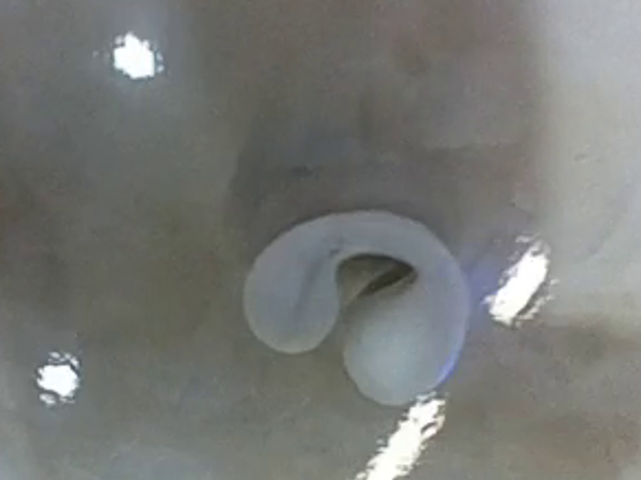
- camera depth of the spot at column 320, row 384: 11.2 cm
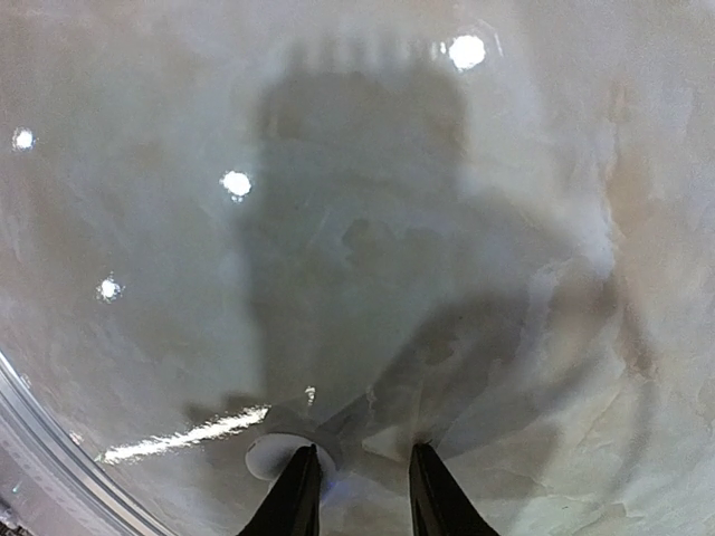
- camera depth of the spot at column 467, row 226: 6.7 cm
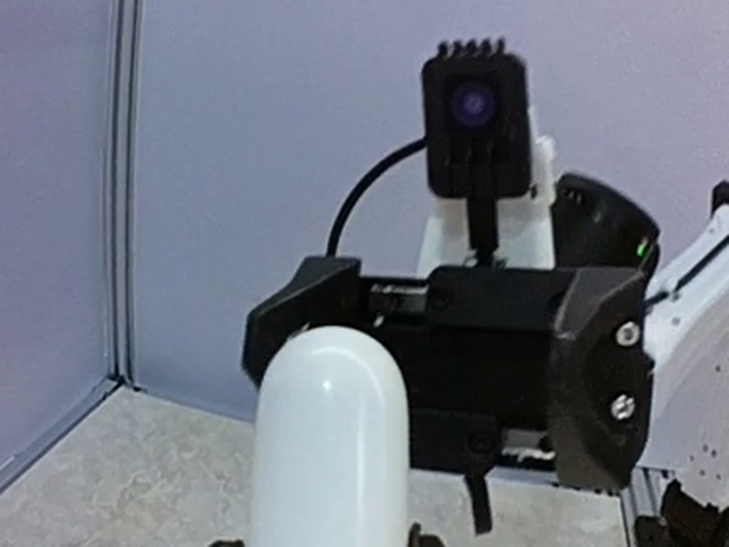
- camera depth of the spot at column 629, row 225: 27.8 cm
